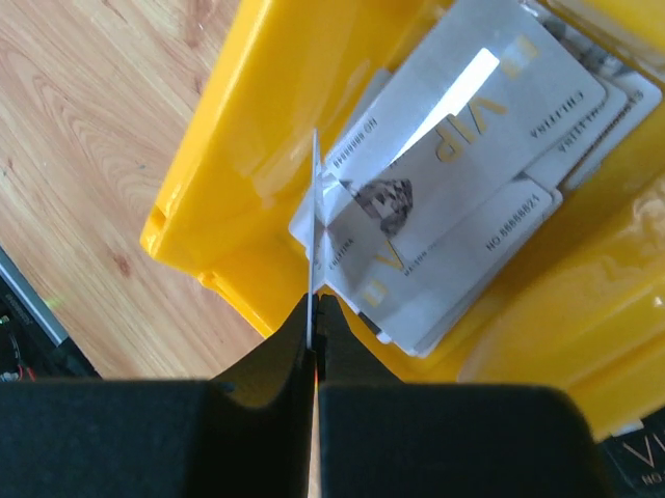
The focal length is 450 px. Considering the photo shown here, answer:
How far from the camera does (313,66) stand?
0.440 ft

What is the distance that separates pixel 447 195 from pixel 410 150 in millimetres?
21

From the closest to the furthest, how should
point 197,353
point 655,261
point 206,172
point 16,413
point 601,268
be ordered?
point 16,413 < point 655,261 < point 601,268 < point 206,172 < point 197,353

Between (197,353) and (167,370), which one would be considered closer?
(197,353)

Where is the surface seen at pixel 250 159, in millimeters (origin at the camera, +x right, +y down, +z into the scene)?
(-27, -30, 150)

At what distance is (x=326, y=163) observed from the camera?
0.180 m

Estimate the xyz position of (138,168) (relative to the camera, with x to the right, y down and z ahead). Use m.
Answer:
(-0.115, -0.048, 0.265)

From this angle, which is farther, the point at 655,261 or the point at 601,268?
the point at 601,268

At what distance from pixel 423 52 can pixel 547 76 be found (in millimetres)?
40

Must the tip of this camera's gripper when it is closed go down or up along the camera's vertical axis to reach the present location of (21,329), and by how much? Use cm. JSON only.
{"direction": "down", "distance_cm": 5.0}

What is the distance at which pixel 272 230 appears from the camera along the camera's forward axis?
0.691 feet

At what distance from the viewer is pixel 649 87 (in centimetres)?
12.5

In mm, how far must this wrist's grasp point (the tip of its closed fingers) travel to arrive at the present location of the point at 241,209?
52

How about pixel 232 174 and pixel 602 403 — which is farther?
pixel 232 174

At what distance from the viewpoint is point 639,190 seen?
140 millimetres

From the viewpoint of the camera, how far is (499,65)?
0.139 m

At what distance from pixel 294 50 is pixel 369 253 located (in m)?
0.086

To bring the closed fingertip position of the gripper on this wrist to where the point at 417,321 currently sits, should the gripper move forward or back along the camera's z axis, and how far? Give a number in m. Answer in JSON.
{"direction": "forward", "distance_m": 0.031}

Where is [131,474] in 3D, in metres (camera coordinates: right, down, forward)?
(-0.014, 0.015, 0.030)

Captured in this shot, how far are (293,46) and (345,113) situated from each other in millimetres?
56

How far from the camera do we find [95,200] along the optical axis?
297 millimetres

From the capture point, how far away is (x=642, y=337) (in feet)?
0.285

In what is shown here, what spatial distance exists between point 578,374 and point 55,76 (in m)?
0.322

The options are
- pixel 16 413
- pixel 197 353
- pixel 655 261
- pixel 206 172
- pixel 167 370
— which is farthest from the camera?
pixel 167 370

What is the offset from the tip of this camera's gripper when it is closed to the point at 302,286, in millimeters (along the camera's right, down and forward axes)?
(-10, -1, 57)

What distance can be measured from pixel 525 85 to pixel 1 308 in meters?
0.436

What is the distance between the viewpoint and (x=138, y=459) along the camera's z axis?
0.102 ft
